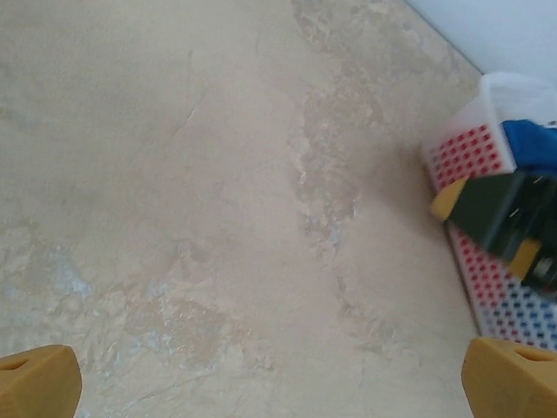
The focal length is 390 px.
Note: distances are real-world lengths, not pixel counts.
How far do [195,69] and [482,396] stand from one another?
29.7cm

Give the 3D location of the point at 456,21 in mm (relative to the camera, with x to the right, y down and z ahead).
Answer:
(309, -327, 685)

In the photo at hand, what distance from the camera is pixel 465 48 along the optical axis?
0.72m

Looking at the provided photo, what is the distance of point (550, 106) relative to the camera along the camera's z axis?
0.55m

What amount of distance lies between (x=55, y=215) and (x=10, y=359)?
163 millimetres

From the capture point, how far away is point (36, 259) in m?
0.21

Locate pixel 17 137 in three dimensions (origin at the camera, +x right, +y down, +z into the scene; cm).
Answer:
(-15.4, -4.3, 22.1)

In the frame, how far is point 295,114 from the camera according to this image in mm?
372

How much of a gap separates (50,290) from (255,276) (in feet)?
0.46

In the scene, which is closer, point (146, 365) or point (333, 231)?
point (146, 365)

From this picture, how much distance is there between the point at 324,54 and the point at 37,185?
319 millimetres

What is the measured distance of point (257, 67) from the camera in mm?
357

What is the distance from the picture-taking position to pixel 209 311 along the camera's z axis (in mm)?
268

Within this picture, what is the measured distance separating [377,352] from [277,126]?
0.23 metres

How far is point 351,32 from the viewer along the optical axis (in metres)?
0.47

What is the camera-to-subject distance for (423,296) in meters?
0.42

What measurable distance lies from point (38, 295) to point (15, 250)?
0.03m

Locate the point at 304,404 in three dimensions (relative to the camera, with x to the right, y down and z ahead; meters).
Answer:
(0.020, 0.152, 0.295)

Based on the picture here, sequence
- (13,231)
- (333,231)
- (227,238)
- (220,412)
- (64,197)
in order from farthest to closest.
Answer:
(333,231) > (227,238) > (220,412) > (64,197) > (13,231)

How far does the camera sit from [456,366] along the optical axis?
1.397 ft

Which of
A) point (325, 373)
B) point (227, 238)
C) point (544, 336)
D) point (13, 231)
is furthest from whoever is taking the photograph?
point (544, 336)

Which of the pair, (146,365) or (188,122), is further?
(188,122)

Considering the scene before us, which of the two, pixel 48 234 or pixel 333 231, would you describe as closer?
pixel 48 234
